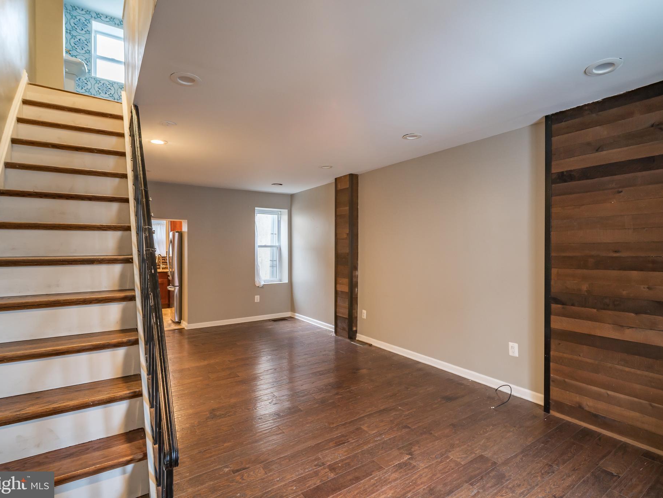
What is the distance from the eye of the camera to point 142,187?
186 centimetres

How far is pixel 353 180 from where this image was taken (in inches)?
192

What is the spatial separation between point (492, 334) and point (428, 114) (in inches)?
83.6

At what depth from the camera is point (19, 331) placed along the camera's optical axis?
5.66 ft

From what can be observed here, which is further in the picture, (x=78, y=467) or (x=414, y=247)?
(x=414, y=247)

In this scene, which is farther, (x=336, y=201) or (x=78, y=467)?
(x=336, y=201)

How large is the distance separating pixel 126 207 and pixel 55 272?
65 centimetres

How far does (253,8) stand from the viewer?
1.53m

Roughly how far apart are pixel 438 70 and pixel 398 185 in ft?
7.45

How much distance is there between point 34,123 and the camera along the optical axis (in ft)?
8.72

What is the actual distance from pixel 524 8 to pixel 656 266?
72.7 inches

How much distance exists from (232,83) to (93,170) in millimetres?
1263

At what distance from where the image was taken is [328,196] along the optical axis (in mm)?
5540

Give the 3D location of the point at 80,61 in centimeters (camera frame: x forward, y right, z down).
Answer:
(480, -354, -266)

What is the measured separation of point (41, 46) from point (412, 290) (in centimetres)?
513

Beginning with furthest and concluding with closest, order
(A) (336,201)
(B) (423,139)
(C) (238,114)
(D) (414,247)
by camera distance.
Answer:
(A) (336,201), (D) (414,247), (B) (423,139), (C) (238,114)

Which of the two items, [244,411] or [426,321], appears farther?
[426,321]

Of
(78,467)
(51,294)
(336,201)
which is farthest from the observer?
(336,201)

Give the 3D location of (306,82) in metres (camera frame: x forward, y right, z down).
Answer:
(2.17, -0.16, -1.10)

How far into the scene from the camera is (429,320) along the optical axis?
3771 mm

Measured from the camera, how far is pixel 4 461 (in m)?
1.39

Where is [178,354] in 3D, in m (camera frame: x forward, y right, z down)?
(4.29, -1.96, 1.36)

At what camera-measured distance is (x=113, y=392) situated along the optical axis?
5.17 ft
